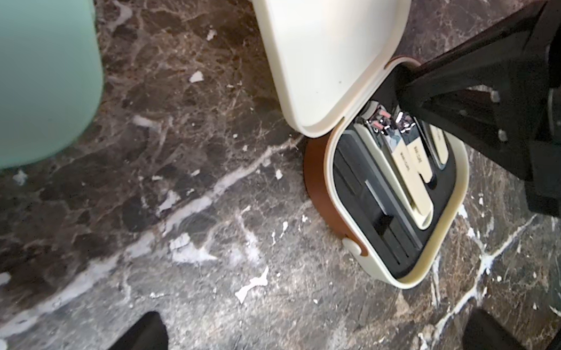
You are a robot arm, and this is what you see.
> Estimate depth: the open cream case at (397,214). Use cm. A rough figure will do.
21
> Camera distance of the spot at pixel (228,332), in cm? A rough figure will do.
17
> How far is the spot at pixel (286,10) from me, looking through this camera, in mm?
114
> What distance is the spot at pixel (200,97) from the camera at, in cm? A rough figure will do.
16
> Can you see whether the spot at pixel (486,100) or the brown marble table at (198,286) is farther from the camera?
spot at pixel (486,100)
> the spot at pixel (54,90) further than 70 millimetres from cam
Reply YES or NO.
YES
